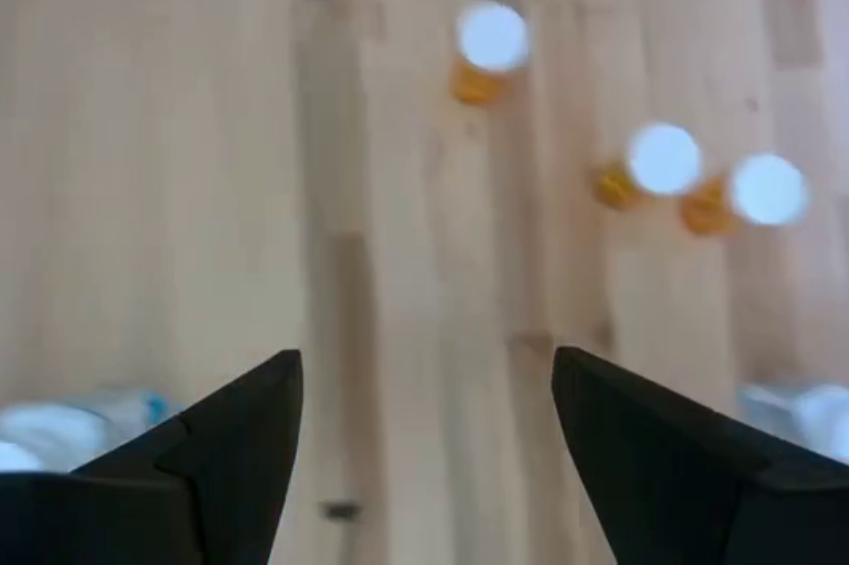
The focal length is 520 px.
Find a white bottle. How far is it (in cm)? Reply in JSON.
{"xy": [819, 415], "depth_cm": 31.1}
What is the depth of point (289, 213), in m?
0.39
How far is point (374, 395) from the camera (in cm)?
38.4
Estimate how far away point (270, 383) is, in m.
0.09
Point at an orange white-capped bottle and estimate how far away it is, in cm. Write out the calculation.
Pixel: (490, 23)
Opposite edges: (459, 50), (527, 56)
Size in pixels = √((527 − 459)² + (56 − 50)²) = 68 px
Real size ≈ 4.4 cm
Distance = focal length × real size / size in pixels = 520 × 4.4 / 68 = 33.6 cm
